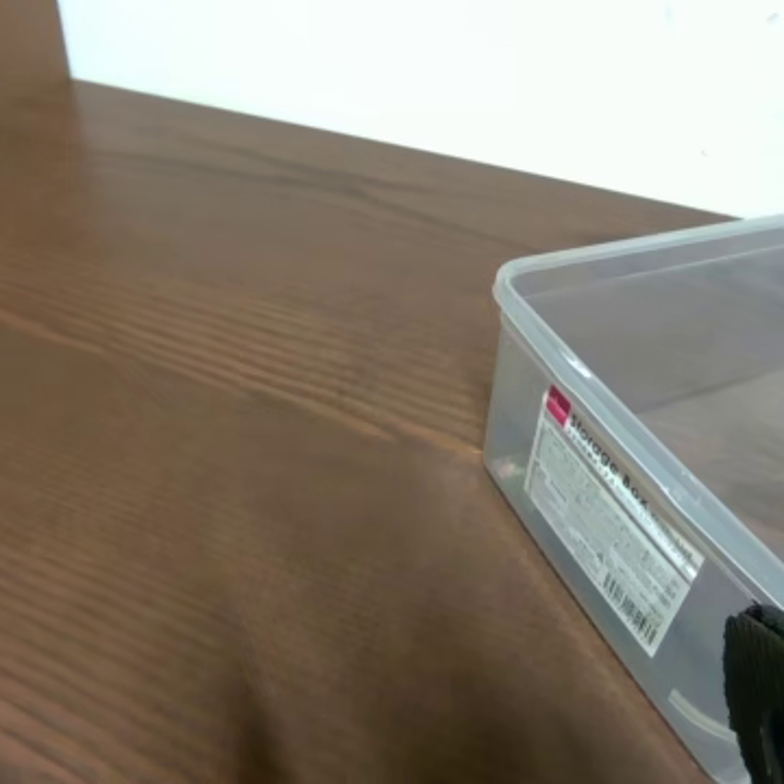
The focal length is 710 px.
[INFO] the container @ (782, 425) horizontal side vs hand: right
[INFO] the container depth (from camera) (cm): 37.0
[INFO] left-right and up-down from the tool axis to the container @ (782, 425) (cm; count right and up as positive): 21.0, -10.6
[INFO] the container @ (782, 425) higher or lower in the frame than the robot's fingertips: higher
